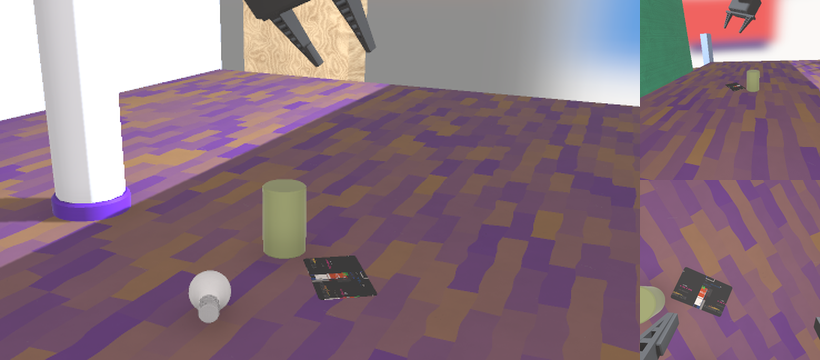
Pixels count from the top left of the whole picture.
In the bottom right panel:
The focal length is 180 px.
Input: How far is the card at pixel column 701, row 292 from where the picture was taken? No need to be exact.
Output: approximately 296 millimetres
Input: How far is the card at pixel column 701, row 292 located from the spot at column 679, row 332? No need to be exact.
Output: approximately 70 millimetres
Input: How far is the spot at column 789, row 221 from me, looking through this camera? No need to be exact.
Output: approximately 341 millimetres
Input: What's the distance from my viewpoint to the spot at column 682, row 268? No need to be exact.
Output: approximately 295 millimetres
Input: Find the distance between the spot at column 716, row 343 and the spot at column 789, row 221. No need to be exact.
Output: approximately 259 millimetres
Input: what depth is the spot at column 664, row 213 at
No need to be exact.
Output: approximately 298 millimetres
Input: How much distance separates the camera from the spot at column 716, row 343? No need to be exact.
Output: approximately 294 millimetres
